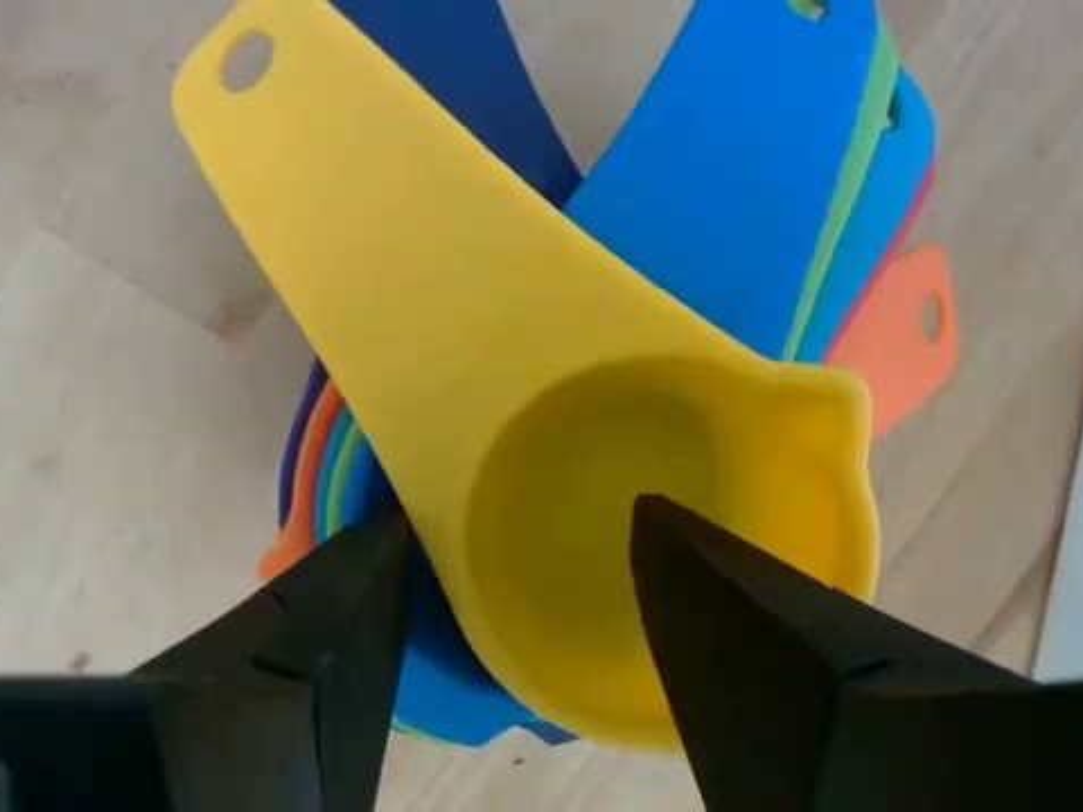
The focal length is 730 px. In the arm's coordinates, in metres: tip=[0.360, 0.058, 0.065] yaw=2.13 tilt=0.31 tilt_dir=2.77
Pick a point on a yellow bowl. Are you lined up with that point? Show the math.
Yellow bowl: at (562, 542)
Spot straight below the gripper: (527, 540)
Gap right in the image ≈ 0.004 m
Gap up in the image ≈ 0.001 m
Image right, in the arm's axes = (cos(yaw), sin(yaw)) = (cos(2.13), sin(2.13)) = (-0.531, 0.848)
Image up, in the arm's axes = (-sin(yaw), cos(yaw)) = (-0.848, -0.531)
Move = gap right * image right + gap up * image up = 0.004 * (-0.531, 0.848) + 0.001 * (-0.848, -0.531) = (-0.003, 0.003) m
Goal = tip + move = (0.360, 0.058) + (-0.003, 0.003) = (0.357, 0.061) m
Length of the move = sqrt((-0.003)^2 + 0.003^2) = 0.004 m
Lined up (within 0.02 m)? 0.004 < 0.02, so yes
